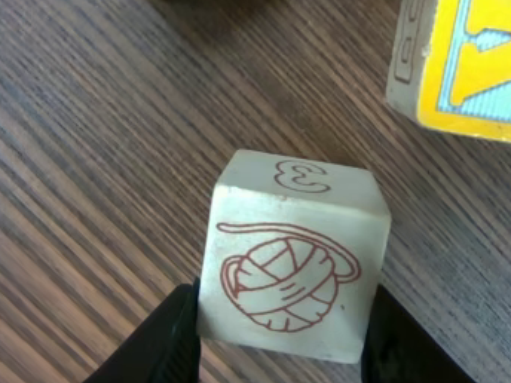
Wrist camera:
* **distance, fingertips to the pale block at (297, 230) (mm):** 23
